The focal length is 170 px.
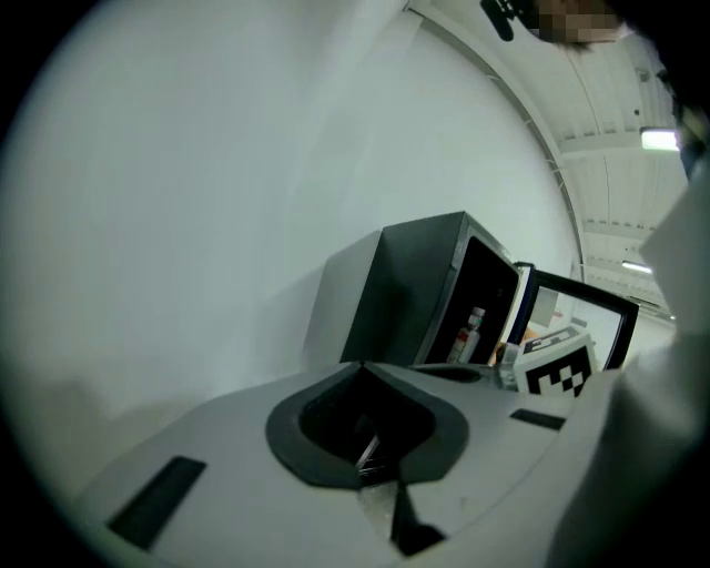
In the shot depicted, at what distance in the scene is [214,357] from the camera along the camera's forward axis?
17.03 inches

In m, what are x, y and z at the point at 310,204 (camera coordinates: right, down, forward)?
(-0.137, -0.223, 0.451)

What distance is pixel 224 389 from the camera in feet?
1.514

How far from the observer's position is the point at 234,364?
45.9cm

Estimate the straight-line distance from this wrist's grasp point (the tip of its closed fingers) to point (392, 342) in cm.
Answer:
30.7

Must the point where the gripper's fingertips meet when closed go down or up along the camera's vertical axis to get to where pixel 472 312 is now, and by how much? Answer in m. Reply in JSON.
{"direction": "down", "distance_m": 0.047}

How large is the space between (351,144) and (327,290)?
496 mm

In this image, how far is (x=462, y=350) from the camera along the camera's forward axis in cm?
46.2

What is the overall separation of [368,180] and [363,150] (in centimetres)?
10.8

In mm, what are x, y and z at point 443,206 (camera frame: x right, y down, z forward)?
(382, -333, 665)

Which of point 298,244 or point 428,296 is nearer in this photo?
point 428,296

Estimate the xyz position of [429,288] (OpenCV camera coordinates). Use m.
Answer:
(0.146, 0.015, 0.324)

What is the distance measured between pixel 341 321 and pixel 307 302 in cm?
17.9

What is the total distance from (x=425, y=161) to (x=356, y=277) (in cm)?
57.7

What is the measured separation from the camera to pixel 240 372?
0.471 metres

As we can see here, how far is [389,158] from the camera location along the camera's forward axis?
54.9 cm

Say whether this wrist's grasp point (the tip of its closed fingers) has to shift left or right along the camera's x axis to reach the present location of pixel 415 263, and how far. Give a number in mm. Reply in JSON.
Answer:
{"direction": "right", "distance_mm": 130}

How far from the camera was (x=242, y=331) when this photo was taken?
1.482 ft

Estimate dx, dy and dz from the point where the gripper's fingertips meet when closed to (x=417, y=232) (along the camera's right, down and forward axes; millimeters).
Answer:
(146, -179, 297)

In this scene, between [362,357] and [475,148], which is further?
[475,148]

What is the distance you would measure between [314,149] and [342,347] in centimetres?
71.5

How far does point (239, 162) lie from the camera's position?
35.1cm

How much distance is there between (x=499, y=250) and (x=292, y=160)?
1.993 ft

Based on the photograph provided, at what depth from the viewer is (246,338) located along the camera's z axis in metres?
0.461

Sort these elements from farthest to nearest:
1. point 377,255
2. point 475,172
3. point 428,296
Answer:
point 475,172 → point 377,255 → point 428,296

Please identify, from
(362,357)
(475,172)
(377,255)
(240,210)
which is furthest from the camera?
(475,172)
